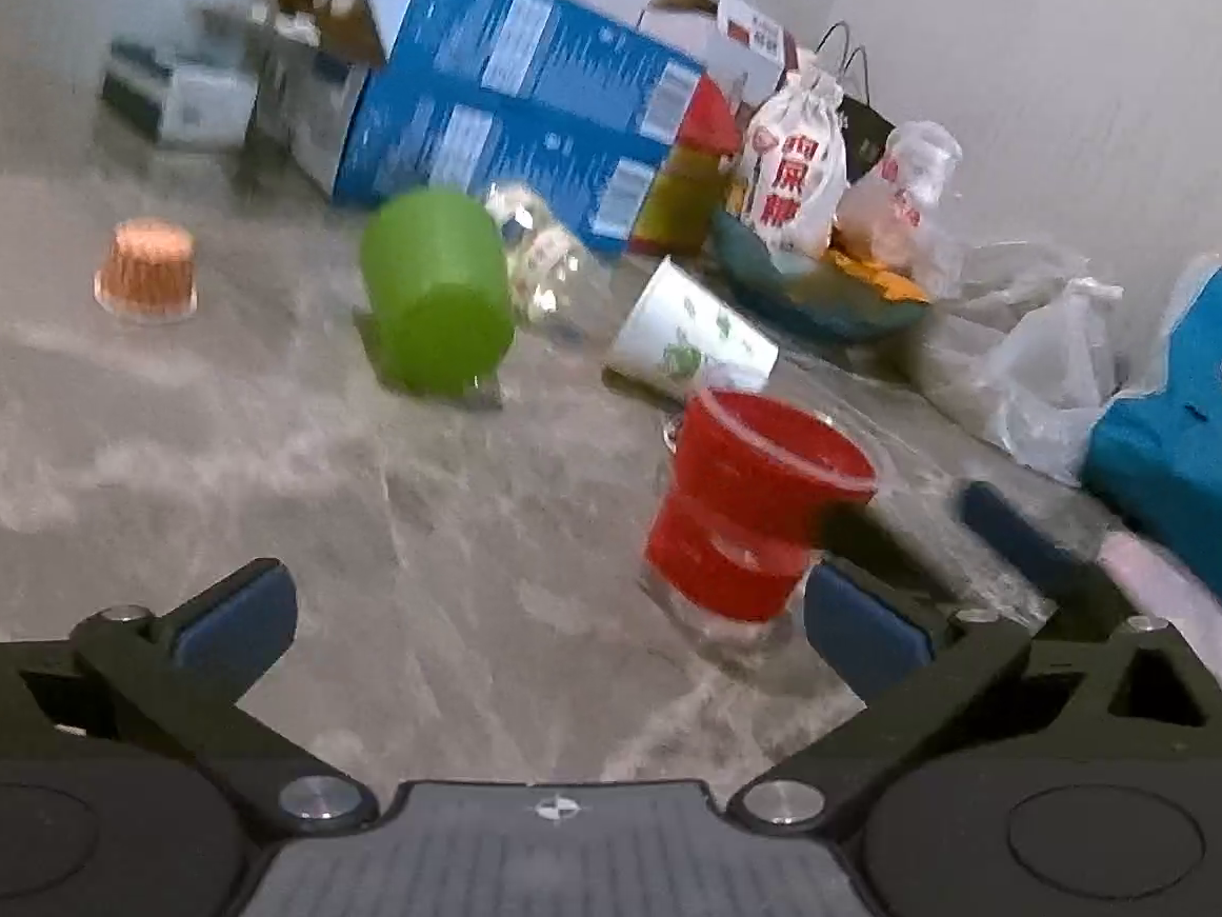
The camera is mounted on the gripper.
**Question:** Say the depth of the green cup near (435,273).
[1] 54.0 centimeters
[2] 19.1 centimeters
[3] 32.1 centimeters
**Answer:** 3

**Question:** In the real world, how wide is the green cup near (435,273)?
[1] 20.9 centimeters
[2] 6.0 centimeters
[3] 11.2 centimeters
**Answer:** 2

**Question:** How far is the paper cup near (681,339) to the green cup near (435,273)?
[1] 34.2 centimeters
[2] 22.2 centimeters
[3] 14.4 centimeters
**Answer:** 3

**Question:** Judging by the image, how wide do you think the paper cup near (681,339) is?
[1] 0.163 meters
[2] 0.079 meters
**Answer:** 2

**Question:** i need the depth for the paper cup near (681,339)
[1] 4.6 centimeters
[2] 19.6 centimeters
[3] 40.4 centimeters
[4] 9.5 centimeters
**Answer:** 3

